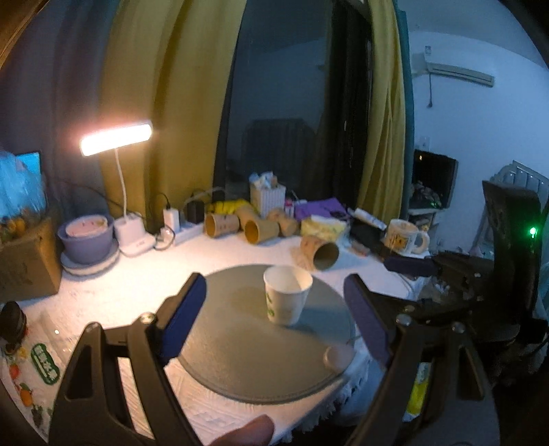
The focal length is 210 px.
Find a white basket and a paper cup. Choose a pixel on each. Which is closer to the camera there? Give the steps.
White basket: at (266, 200), depth ≈ 69.0 cm
Paper cup: at (288, 285), depth ≈ 32.9 cm
Depths: 32.9 < 69.0
Answer: paper cup
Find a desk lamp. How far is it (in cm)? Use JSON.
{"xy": [134, 240], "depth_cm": 47.2}
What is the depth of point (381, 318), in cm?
7.2
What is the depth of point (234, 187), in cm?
83.5
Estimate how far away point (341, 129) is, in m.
1.121
